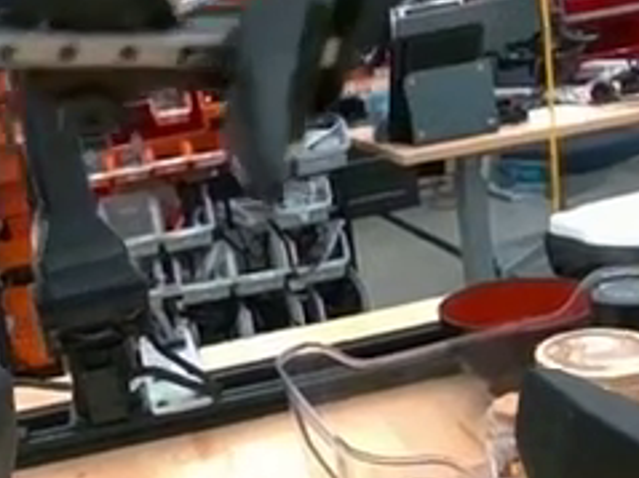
farther-by the point at (x=231, y=385) vs the point at (x=57, y=188) = 9.4 cm
distance camera to the point at (x=84, y=460) = 64.6 cm
the point at (x=362, y=172) camera range = 268.5 cm
